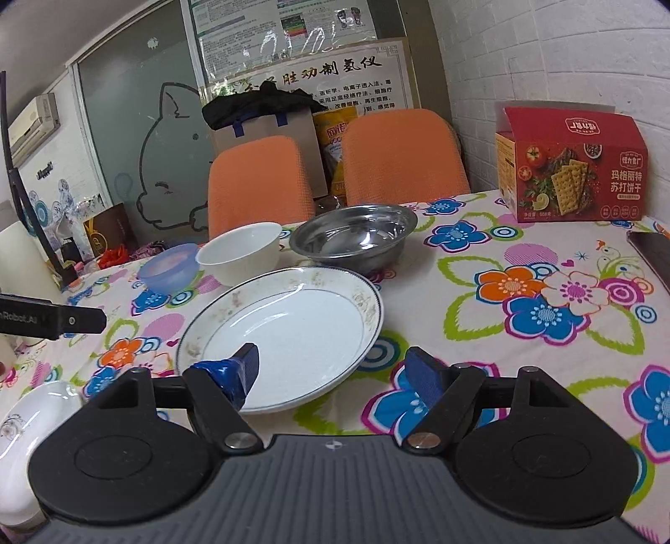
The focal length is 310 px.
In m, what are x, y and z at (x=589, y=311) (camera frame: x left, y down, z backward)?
(-0.218, 0.032, -0.202)

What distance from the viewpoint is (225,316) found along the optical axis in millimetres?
292

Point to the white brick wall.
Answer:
(565, 50)

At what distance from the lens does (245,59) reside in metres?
1.12

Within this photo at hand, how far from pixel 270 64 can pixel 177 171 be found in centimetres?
73.1

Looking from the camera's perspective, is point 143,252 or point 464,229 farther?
point 143,252

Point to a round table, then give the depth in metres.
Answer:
(545,356), 0.183 metres

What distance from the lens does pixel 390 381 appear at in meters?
0.21

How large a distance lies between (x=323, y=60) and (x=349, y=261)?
4.008ft

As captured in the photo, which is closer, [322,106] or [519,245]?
[519,245]

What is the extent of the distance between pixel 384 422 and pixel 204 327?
7.29 inches

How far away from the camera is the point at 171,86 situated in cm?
119.9

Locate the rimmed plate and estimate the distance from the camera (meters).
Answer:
[289,331], 0.282 meters

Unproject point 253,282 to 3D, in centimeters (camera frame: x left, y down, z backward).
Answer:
(8.4, 0.9, -31.5)

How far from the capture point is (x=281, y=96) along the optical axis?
1073 millimetres

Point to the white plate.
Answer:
[29,414]

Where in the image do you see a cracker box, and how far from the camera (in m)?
(574, 168), 0.301 m

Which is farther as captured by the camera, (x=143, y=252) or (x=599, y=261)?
(x=143, y=252)

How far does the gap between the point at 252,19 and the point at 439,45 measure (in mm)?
832

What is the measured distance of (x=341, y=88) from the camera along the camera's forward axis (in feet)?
3.87

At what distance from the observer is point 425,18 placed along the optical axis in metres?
0.97

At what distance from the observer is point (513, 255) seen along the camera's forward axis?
30.5 centimetres
